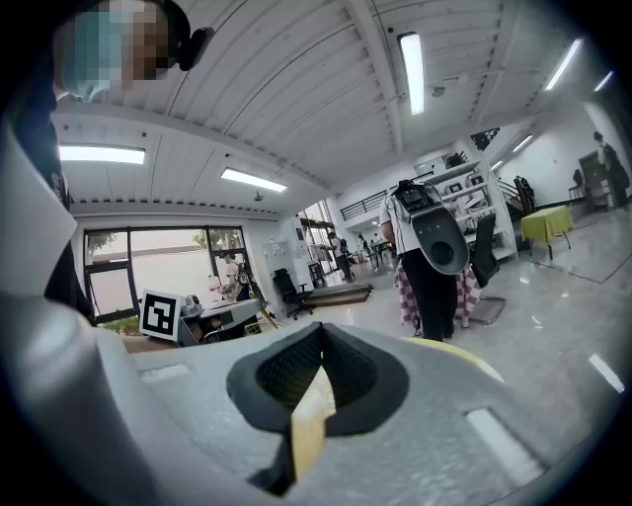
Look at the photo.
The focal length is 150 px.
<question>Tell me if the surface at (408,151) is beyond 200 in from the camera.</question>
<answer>No</answer>
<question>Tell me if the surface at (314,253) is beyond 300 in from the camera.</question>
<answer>No</answer>
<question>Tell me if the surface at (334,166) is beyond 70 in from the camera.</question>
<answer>Yes</answer>
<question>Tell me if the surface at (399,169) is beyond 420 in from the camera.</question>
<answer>No</answer>
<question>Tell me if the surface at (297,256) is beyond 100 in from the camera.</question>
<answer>Yes</answer>
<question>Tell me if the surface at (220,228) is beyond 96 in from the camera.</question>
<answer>Yes</answer>
